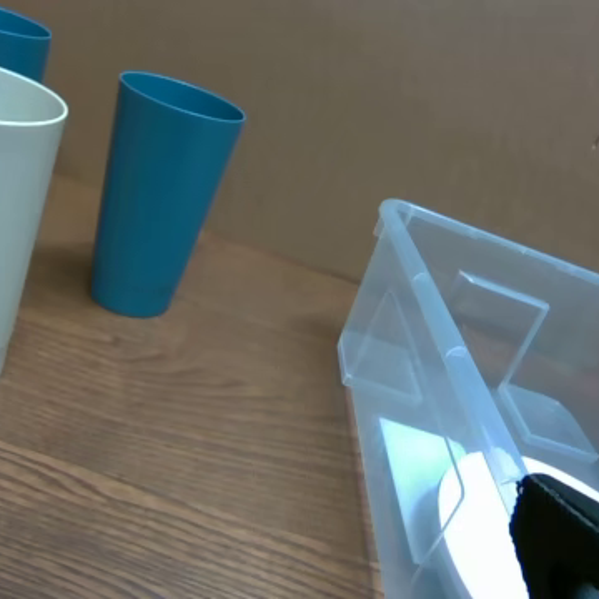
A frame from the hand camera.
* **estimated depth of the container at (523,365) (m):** 0.512
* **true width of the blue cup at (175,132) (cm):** 7.4
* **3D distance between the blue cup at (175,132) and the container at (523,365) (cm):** 38.9
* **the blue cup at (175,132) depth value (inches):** 13.4
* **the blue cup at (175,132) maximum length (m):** 0.180
